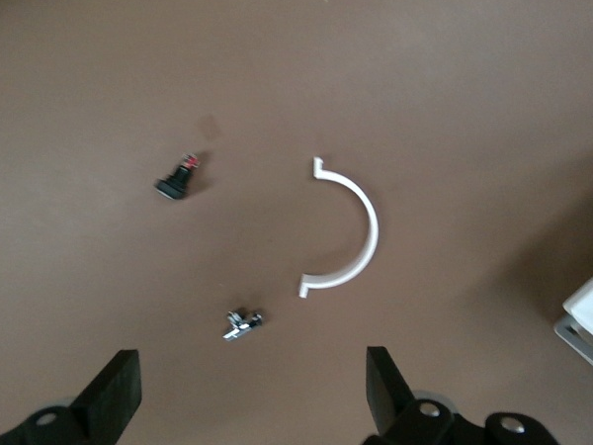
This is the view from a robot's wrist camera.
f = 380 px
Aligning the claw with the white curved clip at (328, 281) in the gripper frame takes 78 mm right and 67 mm down.
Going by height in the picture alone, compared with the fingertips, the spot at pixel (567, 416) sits lower.
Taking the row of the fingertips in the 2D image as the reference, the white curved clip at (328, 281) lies above it.
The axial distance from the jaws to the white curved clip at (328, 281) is 366 mm.
